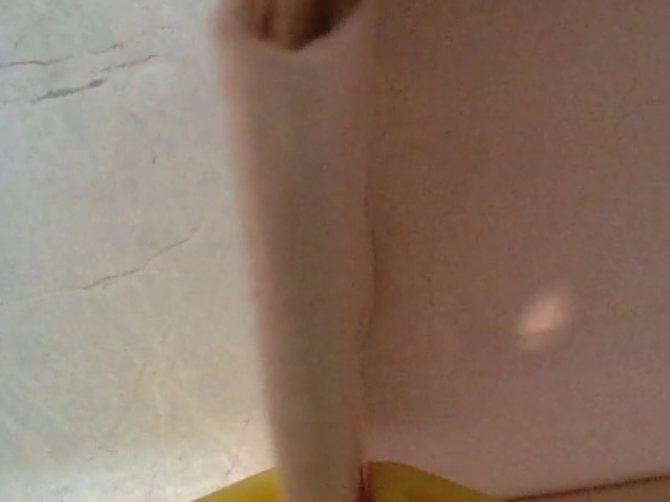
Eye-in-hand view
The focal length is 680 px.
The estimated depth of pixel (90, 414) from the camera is 0.103 m.
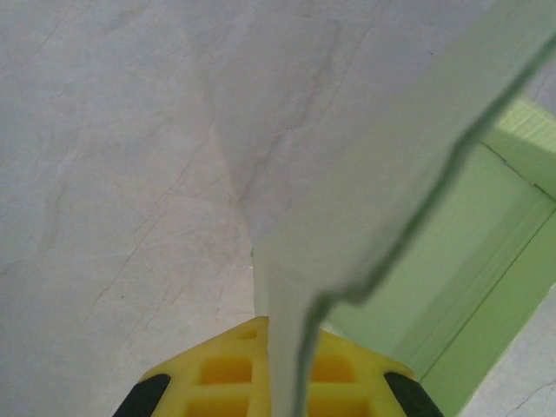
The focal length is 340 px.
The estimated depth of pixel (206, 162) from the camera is 0.213 m.
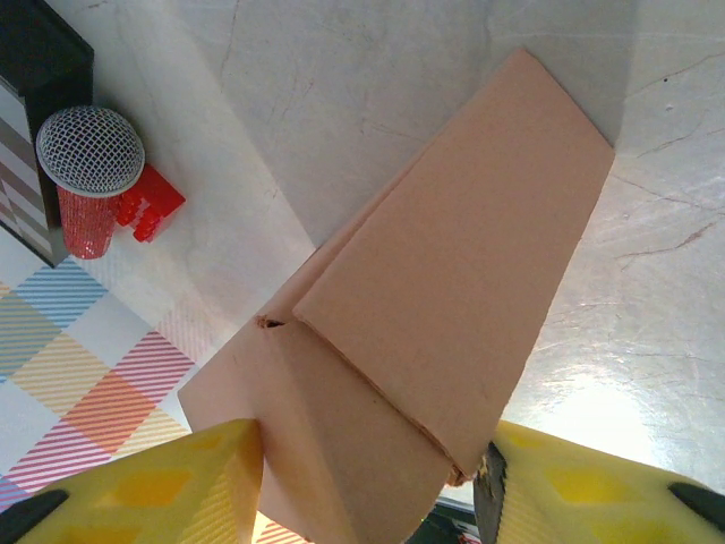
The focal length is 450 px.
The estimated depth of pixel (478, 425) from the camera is 0.082 m.
